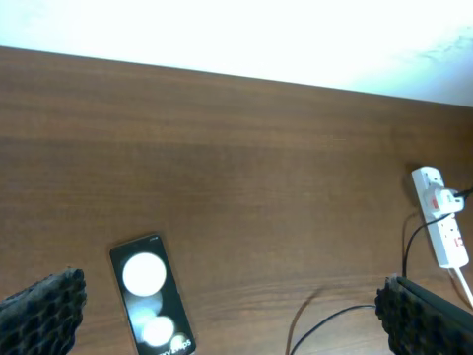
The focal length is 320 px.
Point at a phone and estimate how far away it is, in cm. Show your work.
Location: (152, 300)
Edge pixels: (126, 309), (178, 292)
Size in pixels = √((178 − 126)² + (309 − 292)²) = 55 px
Physical size ≈ 6.8 cm
Distance = focal length × physical size ÷ size in pixels = 320 × 6.8 ÷ 55 = 39.6 cm
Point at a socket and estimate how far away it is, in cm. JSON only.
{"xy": [445, 235], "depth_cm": 63.4}
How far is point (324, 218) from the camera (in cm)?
57.6
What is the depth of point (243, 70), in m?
0.610
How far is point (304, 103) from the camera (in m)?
0.660
